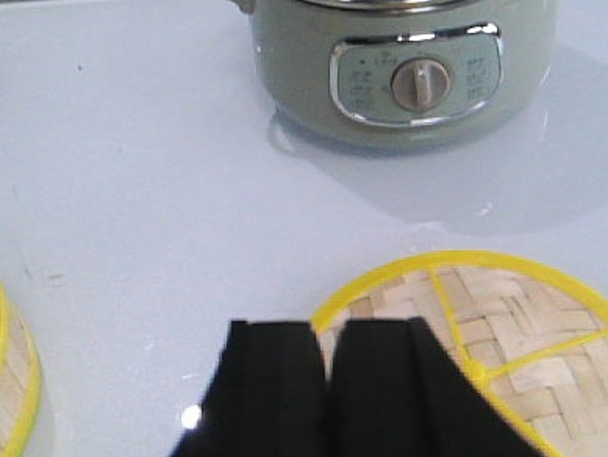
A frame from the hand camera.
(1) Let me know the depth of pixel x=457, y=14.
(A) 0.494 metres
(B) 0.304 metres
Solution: (A)
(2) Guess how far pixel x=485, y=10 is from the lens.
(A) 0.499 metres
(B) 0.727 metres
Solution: (A)
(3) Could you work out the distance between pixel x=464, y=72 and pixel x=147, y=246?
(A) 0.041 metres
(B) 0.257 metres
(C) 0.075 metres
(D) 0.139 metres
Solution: (B)
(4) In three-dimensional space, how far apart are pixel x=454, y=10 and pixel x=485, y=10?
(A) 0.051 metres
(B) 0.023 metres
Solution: (B)
